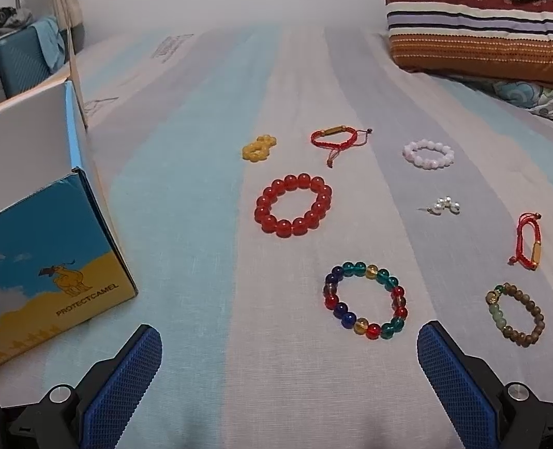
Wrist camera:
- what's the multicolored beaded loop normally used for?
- Wearing on the wrist as jewelry
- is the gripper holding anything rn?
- No, it's empty
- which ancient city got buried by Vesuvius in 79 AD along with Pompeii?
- Herculaneum was buried in the same eruption.
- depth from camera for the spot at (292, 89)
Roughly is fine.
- 58 centimeters
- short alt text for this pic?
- Bracelets laid out on striped fabric
